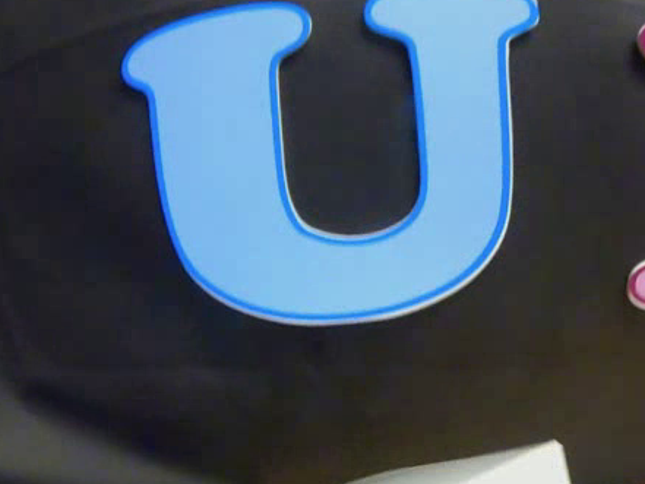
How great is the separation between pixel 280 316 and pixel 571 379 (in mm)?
282

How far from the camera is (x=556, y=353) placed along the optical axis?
0.374 m

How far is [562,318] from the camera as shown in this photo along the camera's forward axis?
363 mm

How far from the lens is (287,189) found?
375 mm

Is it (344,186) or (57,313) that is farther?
(57,313)

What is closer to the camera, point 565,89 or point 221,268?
point 565,89

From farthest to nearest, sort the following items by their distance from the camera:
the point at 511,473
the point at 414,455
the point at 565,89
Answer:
the point at 414,455 → the point at 565,89 → the point at 511,473

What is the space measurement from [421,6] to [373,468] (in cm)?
50.8

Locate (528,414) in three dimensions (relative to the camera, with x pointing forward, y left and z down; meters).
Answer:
(0.400, -0.201, 0.192)

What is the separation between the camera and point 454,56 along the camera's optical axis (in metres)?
0.324

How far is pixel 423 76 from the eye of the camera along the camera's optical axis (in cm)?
33.3

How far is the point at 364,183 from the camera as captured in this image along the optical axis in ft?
1.194

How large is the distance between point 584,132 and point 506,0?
0.449ft

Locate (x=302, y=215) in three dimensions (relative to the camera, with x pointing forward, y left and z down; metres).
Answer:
(0.379, 0.017, -0.024)

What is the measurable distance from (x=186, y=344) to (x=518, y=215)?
12.88 inches

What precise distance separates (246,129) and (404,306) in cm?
21.0

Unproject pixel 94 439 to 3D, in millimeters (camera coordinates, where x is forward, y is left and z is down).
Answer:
(498, 306, 256)

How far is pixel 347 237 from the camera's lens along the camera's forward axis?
374 mm

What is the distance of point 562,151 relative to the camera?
326mm

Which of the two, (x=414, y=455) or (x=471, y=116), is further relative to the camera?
(x=414, y=455)

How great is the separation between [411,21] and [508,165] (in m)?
0.151

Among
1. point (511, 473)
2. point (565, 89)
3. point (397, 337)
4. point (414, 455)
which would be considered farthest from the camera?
point (414, 455)

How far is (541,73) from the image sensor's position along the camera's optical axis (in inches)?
12.38
